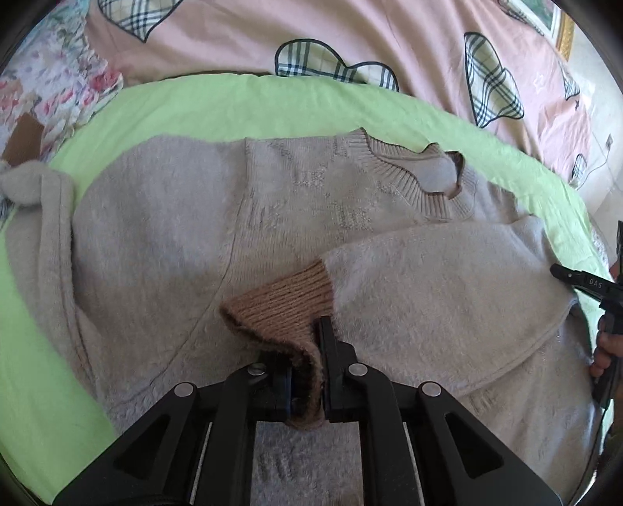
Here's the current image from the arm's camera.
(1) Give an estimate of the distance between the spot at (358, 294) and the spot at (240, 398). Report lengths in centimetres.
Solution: Approximately 9.8 centimetres.
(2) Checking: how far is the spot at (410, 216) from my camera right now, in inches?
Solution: Maybe 7.5 inches.
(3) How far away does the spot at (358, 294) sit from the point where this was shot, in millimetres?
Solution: 144 millimetres from the camera.
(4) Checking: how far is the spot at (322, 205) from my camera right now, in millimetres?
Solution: About 171 millimetres from the camera.
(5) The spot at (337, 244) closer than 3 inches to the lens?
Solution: No.
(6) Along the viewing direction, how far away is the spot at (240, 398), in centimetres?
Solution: It's about 6.3 centimetres away.
